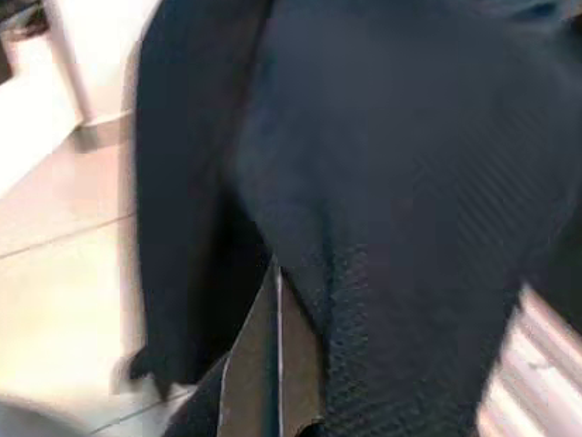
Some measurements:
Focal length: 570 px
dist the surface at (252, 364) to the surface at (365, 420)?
0.015 m
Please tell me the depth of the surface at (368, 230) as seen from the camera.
0.075 m
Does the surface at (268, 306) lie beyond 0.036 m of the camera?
yes
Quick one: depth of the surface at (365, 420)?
0.065 m
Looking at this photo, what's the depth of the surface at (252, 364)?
0.071 m
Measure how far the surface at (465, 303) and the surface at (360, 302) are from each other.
0.012 m
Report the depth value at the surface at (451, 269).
0.069 m
